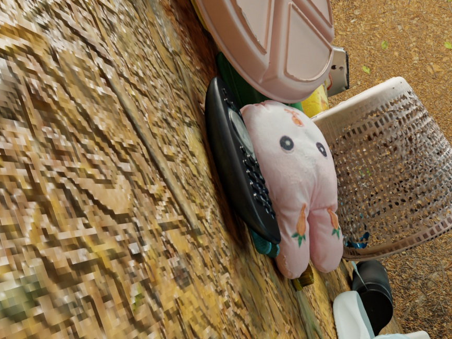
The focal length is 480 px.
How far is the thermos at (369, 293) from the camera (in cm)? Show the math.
Edges: (358, 262), (389, 322)
Real size parallel to the image plane ≈ 11.6 cm
Apparent size = √((389 - 358)² + (322 - 262)²) = 68 px
Depth = focal length × real size / apparent size = 480 × 11.6 / 68 = 81.9 cm
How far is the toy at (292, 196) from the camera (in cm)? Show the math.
Edges: (278, 102), (318, 271)
Real size parallel to the image plane ≈ 15.1 cm
Apparent size = √((318 - 278)² + (271 - 102)²) = 174 px
Depth = focal length × real size / apparent size = 480 × 15.1 / 174 = 41.7 cm
